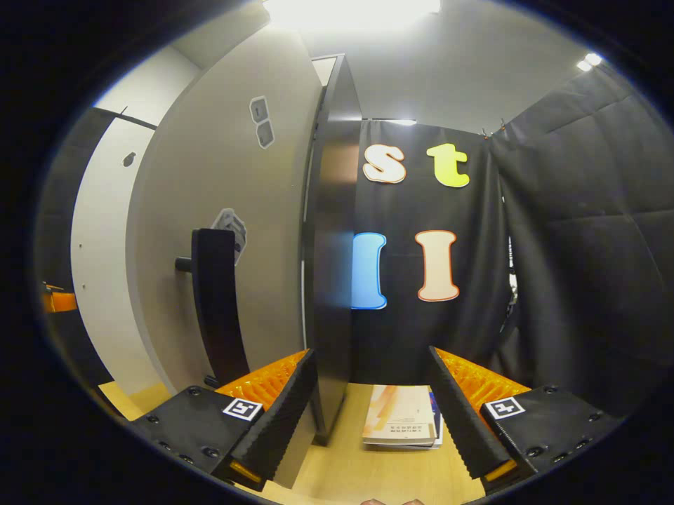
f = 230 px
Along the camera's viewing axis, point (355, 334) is 0.765 m out.
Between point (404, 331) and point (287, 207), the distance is 0.712 m.
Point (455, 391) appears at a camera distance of 0.075 m.
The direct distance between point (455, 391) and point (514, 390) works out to 0.032 m.
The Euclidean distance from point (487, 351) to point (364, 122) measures 1.280 m.
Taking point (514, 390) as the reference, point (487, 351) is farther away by 0.630 m.
